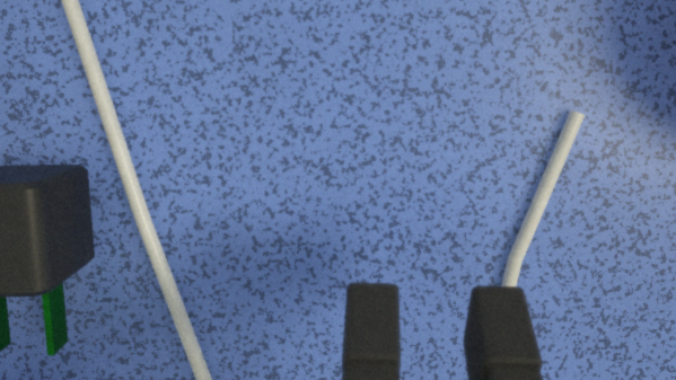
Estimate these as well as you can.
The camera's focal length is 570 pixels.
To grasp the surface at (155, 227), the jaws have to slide left.
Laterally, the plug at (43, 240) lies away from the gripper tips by 2.9 inches left.
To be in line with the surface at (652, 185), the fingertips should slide 2.3 inches right.
